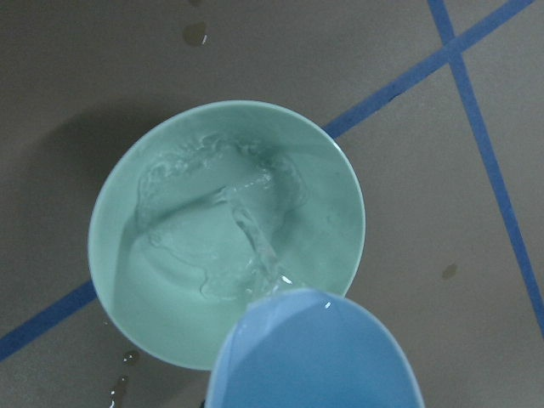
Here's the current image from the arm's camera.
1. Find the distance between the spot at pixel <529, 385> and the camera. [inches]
12.8
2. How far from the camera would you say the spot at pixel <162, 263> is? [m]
0.196
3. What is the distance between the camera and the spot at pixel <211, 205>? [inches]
7.9
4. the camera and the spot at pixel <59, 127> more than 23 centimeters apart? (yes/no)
no
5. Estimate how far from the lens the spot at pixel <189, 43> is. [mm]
183
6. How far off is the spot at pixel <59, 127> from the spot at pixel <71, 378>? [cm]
12.8
